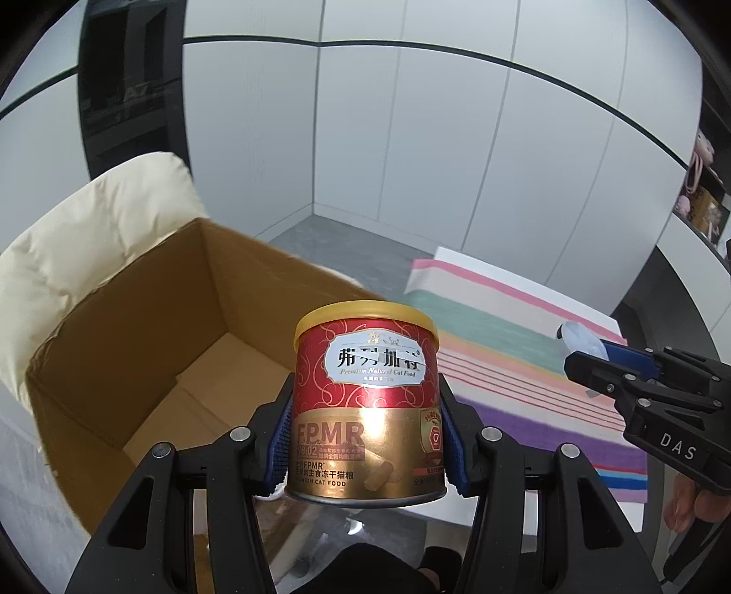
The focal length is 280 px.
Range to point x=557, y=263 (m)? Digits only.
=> 1.074
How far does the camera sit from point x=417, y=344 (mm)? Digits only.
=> 92
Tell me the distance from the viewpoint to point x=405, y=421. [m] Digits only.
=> 0.077
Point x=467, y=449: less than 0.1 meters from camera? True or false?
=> True
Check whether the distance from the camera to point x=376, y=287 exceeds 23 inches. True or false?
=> True
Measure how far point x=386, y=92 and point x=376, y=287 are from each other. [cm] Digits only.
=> 89.7
